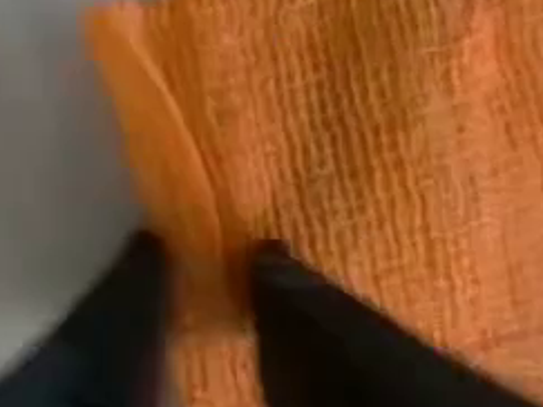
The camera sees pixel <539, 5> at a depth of 10.8 cm.
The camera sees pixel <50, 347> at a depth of 7.0 cm.
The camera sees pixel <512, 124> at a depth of 11.0 cm.
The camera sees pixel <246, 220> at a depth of 10.0 cm.
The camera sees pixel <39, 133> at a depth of 9.4 cm.
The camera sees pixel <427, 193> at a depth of 10.7 cm.
